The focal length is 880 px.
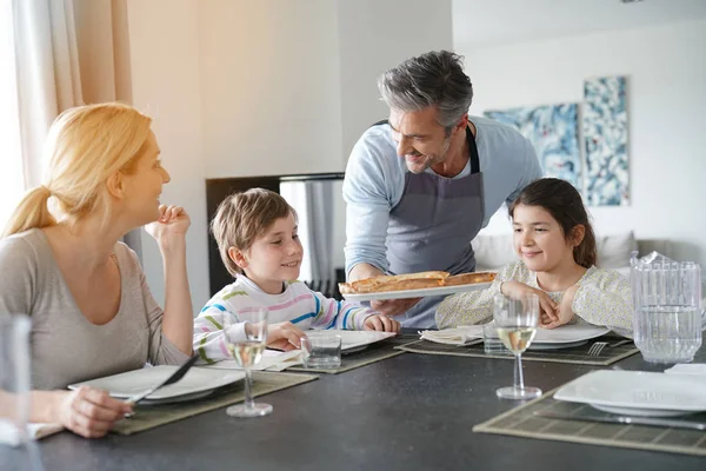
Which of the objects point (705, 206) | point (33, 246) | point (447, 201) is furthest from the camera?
point (705, 206)

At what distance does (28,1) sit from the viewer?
10.6 ft

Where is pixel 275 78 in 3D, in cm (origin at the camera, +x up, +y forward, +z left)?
(68, 384, 34)

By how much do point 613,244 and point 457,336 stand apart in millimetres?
5608

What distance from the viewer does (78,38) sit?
3.47 meters

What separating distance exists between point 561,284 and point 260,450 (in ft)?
4.59

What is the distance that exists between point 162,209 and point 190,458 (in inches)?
38.6

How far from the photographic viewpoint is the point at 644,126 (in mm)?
7625

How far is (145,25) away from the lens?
366 centimetres

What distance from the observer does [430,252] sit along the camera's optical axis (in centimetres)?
278

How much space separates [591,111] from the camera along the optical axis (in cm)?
771

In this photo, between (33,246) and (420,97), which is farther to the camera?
(420,97)

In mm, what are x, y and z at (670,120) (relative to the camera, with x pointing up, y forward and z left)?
(977, 7520, -2702)

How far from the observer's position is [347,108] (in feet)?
12.3

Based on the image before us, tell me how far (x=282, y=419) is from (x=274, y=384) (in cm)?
28

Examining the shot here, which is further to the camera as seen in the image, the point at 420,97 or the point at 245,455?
the point at 420,97

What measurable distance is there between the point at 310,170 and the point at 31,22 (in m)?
1.25

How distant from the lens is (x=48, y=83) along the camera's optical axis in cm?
324

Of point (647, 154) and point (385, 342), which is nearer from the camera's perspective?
point (385, 342)

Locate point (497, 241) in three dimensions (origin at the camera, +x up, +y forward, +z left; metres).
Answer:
(-0.06, 7.64, -1.25)

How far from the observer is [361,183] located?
265cm

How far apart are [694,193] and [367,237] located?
18.7ft

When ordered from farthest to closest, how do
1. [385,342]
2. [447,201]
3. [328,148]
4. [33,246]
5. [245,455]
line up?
[328,148], [447,201], [385,342], [33,246], [245,455]
